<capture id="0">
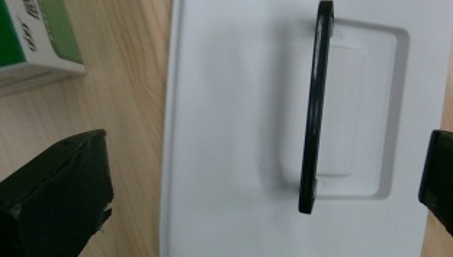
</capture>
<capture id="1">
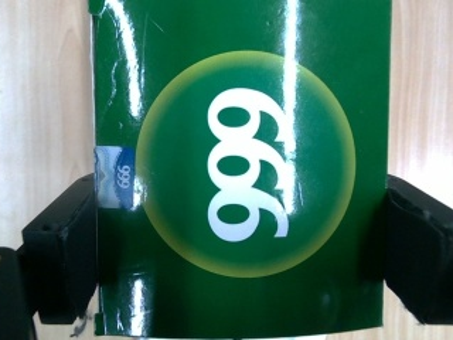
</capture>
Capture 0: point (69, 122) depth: 19 centimeters
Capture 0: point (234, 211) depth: 19 centimeters
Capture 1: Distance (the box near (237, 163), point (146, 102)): 2 centimeters
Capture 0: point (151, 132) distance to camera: 20 centimeters
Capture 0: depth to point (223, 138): 18 centimeters
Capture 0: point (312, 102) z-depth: 15 centimeters
